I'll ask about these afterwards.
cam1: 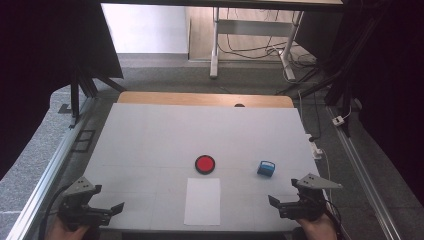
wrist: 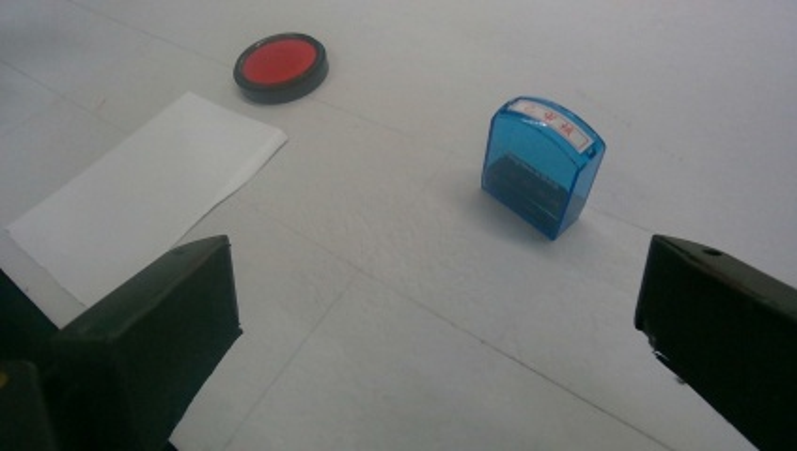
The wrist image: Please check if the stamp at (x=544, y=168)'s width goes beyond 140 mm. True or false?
False.
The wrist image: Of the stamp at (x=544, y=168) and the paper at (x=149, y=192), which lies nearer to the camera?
The stamp.
